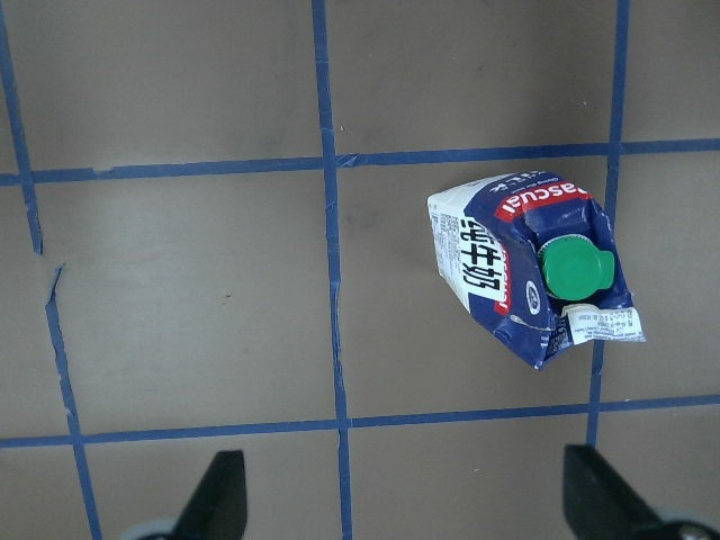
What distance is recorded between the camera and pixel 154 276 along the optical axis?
0.442m

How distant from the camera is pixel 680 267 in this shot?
458 mm

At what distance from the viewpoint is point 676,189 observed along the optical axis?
44.0 cm

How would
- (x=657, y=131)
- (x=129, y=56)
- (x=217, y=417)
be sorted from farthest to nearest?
(x=217, y=417) > (x=657, y=131) > (x=129, y=56)

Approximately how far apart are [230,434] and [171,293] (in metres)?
0.143

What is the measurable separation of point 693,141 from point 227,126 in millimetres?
381

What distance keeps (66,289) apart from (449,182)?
33.4 centimetres

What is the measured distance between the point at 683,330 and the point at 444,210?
268mm

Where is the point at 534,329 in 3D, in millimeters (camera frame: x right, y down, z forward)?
(88, 30, 267)

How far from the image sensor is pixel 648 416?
496mm

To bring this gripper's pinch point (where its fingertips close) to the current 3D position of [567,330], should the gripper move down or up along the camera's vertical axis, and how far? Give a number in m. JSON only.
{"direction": "up", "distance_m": 0.028}

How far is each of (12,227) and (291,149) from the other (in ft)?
0.783

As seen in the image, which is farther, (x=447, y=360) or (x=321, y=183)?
(x=447, y=360)

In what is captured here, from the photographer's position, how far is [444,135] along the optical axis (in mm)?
422

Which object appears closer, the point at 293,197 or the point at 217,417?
the point at 293,197

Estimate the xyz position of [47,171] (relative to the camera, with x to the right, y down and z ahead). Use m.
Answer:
(-0.252, -0.079, 0.417)

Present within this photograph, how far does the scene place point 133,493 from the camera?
495 millimetres

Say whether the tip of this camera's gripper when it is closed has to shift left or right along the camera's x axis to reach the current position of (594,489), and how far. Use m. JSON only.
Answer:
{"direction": "right", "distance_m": 0.044}

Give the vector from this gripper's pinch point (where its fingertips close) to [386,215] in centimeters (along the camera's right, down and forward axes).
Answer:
(0.8, -10.3, 27.6)

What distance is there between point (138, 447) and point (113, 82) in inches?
12.55

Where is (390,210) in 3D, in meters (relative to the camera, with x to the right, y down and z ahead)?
(0.024, -0.049, 0.436)

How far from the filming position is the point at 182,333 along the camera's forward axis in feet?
1.496

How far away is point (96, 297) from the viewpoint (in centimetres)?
44.5

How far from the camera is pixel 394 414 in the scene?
1.589ft

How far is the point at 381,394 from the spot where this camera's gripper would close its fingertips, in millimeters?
323

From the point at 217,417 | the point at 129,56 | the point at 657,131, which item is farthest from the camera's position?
the point at 217,417
